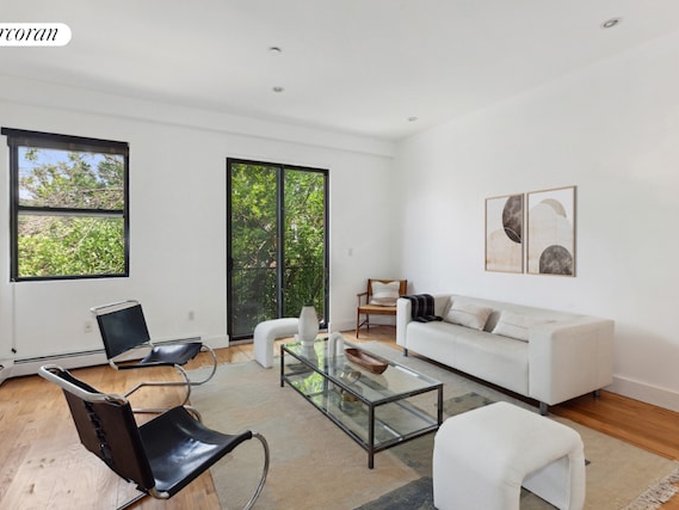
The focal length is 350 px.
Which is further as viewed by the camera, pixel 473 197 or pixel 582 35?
pixel 473 197

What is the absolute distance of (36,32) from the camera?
2570 mm

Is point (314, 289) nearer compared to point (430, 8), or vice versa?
point (430, 8)

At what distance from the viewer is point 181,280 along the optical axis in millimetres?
4158

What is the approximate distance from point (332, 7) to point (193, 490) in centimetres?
307

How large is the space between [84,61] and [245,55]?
4.69ft

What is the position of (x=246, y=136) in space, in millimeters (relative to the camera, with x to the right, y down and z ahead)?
(-1207, -1524, 4527)

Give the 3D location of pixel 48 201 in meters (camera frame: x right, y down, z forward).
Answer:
(-3.00, -0.55, 3.51)

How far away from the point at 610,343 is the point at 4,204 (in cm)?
560

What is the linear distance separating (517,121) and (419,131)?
4.99 ft

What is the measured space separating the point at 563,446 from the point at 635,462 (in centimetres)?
96

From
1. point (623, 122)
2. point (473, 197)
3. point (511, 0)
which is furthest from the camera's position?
point (473, 197)

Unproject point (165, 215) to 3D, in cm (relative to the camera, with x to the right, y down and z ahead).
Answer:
(-204, -46, 405)

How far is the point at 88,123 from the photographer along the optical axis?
3.62 m

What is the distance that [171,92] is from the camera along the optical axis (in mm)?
3682

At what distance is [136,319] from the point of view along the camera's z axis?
3.14m

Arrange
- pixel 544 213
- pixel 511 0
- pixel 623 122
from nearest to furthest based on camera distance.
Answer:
pixel 511 0 → pixel 623 122 → pixel 544 213

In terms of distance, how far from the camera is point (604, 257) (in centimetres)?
323

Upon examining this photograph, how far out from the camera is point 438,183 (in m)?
4.93

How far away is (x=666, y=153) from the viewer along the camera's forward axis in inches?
114

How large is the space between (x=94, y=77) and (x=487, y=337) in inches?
175

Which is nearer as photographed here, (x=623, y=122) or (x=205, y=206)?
(x=623, y=122)

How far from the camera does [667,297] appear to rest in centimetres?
289
